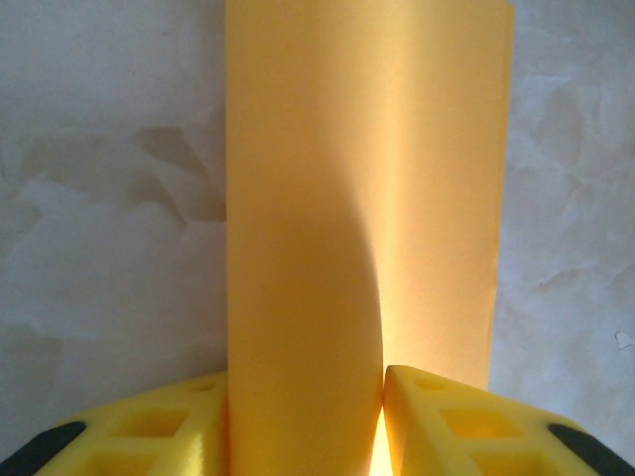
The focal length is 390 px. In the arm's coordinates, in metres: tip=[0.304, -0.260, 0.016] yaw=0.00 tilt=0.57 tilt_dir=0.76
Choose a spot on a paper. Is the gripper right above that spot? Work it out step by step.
Paper: pixel (358, 149)
Going straight down, the gripper lands at: (314, 383)
Gap right in the image ≈ 0.006 m
Gap up in the image ≈ 0.055 m
Image right, in the arm's axes = (cos(yaw), sin(yaw)) = (cos(0.00), sin(0.00)) = (1.000, 0.000)
Image up, in the arm's axes = (-sin(yaw), cos(yaw)) = (0.000, 1.000)
Move = gap right × image right + gap up × image up = 0.006 × (1.000, 0.000) + 0.055 × (0.000, 1.000) = (0.006, 0.055) m
Target = tip + move = (0.304, -0.260) + (0.006, 0.055) = (0.310, -0.205) m
Length of the move = √(0.006² + 0.055²) = 0.055 m
Lined up (within 0.02 m)? 0.055 ≥ 0.02, so no
